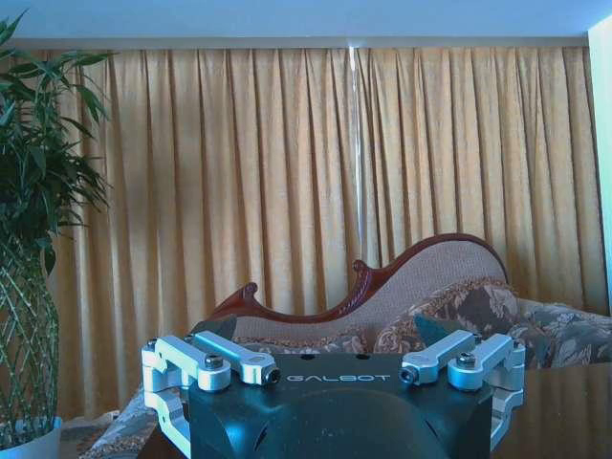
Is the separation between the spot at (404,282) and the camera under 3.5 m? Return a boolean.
true

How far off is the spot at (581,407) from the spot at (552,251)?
about 2.46 m

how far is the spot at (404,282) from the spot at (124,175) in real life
about 1.80 m

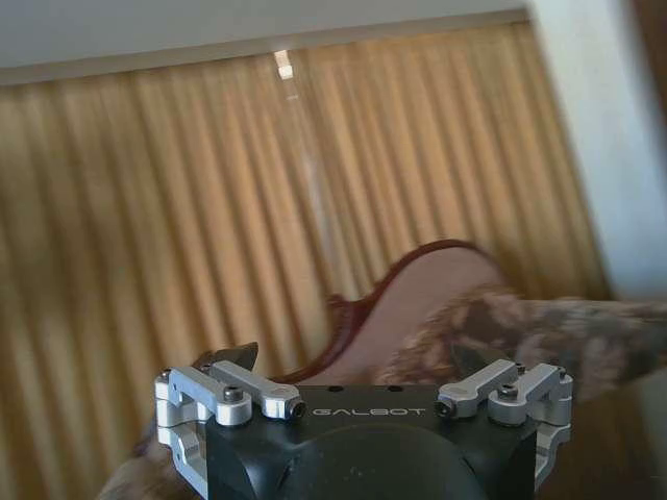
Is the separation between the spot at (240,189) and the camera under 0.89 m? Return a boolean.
false

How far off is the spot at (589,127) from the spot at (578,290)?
about 1.05 m

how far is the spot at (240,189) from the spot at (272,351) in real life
about 0.89 m

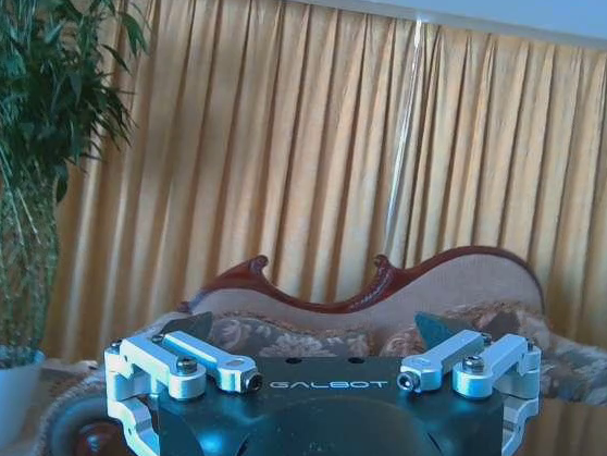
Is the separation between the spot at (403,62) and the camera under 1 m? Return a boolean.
false

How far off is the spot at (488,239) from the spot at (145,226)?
about 2.05 m

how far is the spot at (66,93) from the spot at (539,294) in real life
about 2.28 m

